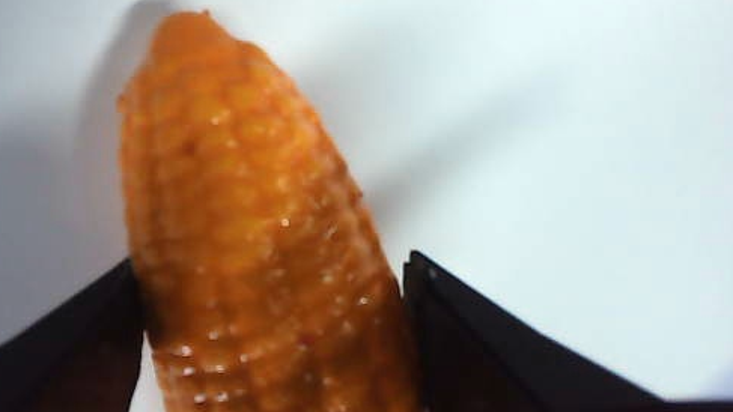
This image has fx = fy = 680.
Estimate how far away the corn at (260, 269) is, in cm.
11.9
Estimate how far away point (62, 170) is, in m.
0.145
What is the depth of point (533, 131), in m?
0.168
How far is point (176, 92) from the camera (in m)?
0.117
